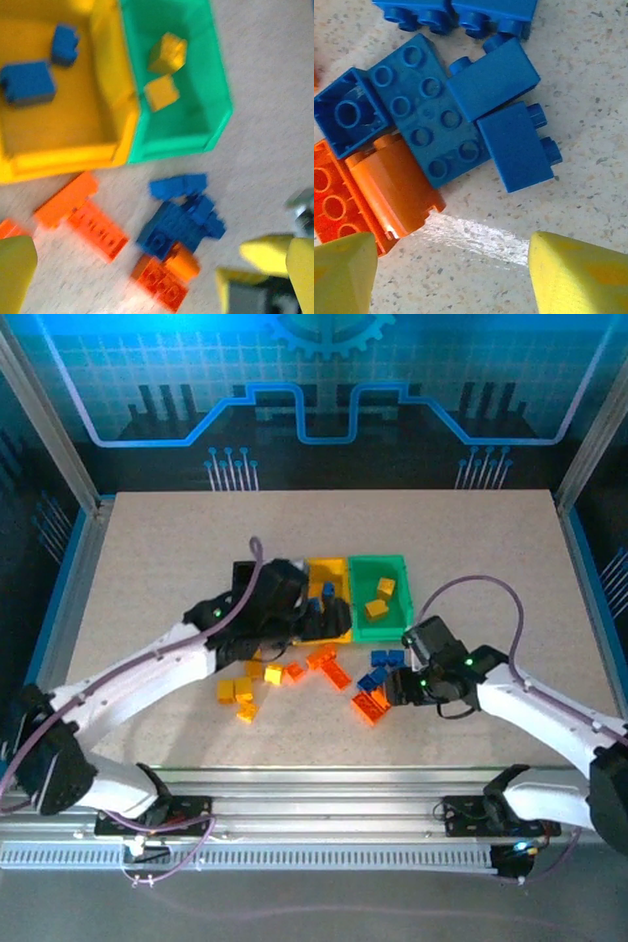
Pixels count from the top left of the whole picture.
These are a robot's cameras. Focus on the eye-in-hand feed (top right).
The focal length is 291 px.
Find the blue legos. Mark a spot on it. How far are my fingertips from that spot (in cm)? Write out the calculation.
Where the fingertips would meet: pixel (451, 247), depth ≈ 9.3 cm
Blue legos: pixel (431, 117), depth ≈ 12.8 cm
Ahead = object depth - fingertip depth = 12.8 - 9.3 = 3.5 cm
Right of the fingertips ≈ -0.8 cm
Down from the fingertips ≈ -4.4 cm
Straight-line distance = √(ahead² + right² + down²) = √(3.5² + (-0.8)² + (-4.4)²) = 5.7 cm
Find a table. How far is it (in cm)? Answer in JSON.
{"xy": [624, 181], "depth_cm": 13.2}
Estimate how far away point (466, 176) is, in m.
0.149
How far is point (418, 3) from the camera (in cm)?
11.4
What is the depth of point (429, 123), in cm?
12.9
